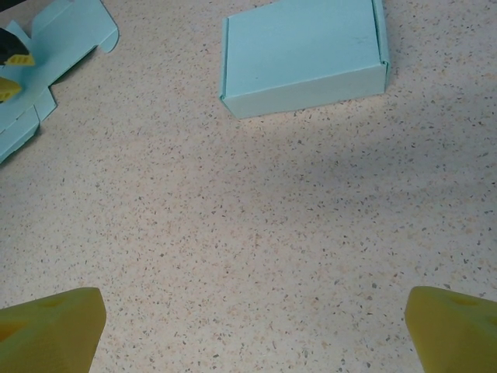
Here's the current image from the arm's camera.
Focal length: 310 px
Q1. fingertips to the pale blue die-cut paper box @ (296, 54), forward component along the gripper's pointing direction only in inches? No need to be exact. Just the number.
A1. 9

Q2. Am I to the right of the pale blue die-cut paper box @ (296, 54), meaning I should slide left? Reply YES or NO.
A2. NO

